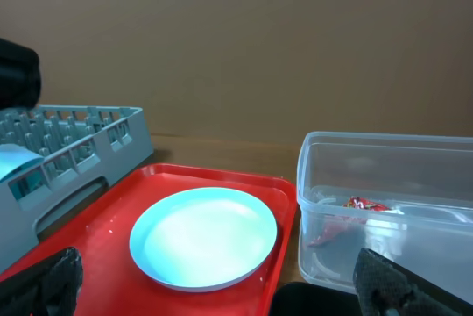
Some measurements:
The remaining forward travel before the fingers are even with the plate located at <202, 236> is 22.3 centimeters.
The gap between the jaw tips and the tub located at <396, 202> is about 39.4 centimeters.
To be in line with the plate located at <202, 236>, the fingertips should slide 2.2 centimeters left.
